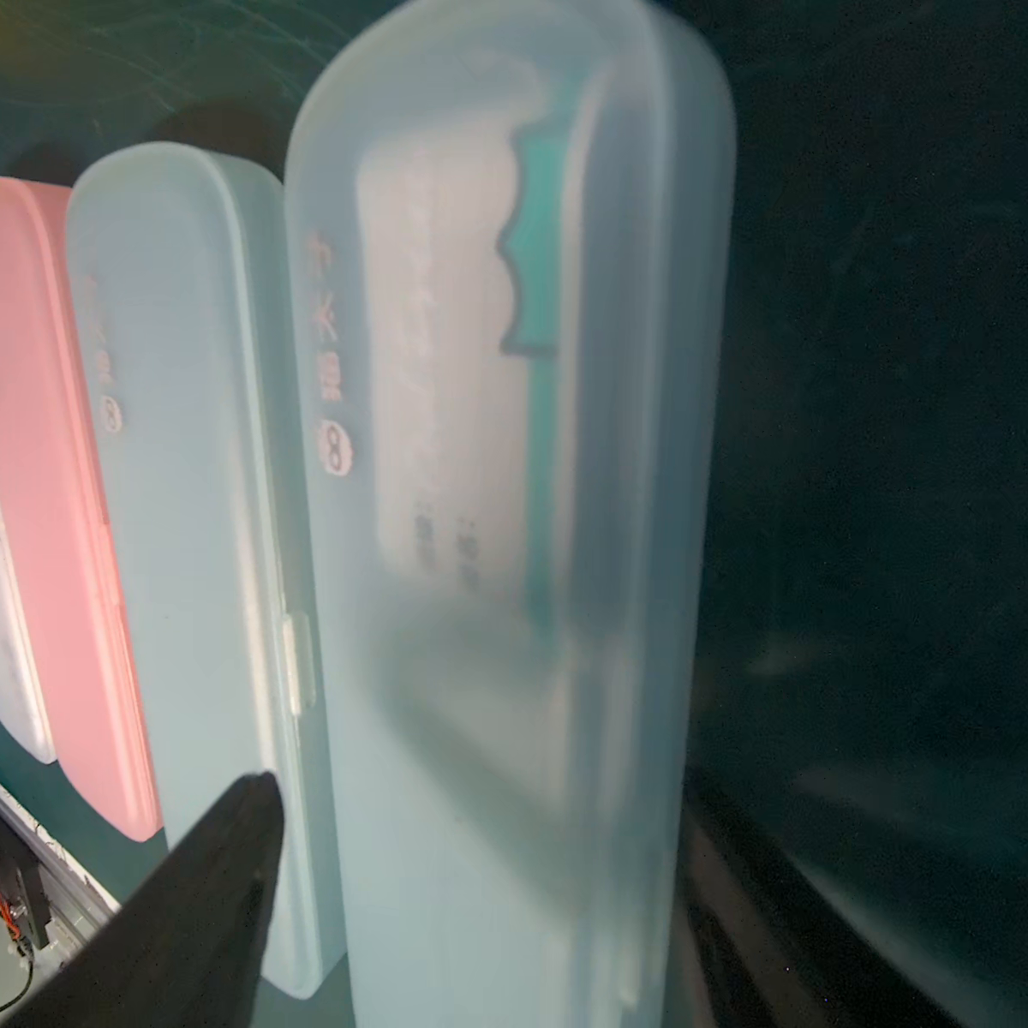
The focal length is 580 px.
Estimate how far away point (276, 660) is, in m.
0.139
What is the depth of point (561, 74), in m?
0.063
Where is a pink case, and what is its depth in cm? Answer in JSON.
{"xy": [5, 226], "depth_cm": 16.6}
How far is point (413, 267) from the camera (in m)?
0.079
